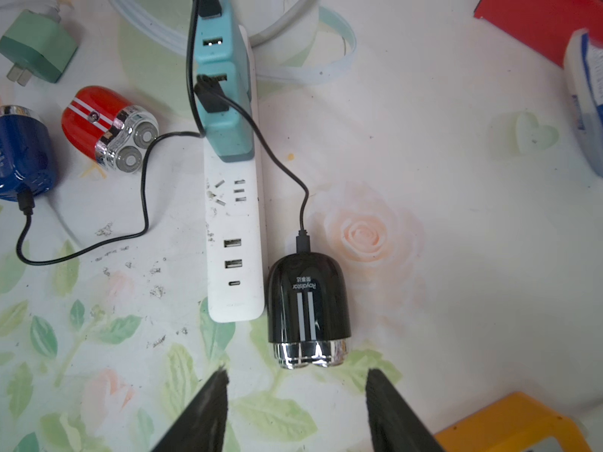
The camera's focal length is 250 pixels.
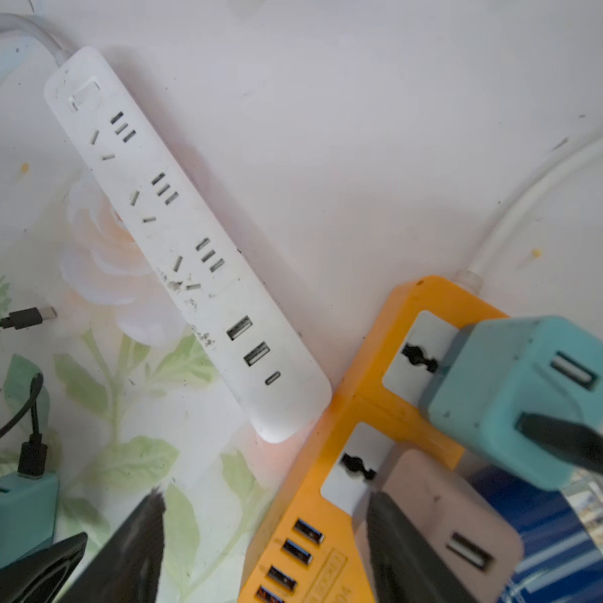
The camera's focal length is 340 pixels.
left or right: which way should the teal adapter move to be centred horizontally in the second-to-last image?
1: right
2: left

1

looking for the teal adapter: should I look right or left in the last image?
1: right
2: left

1

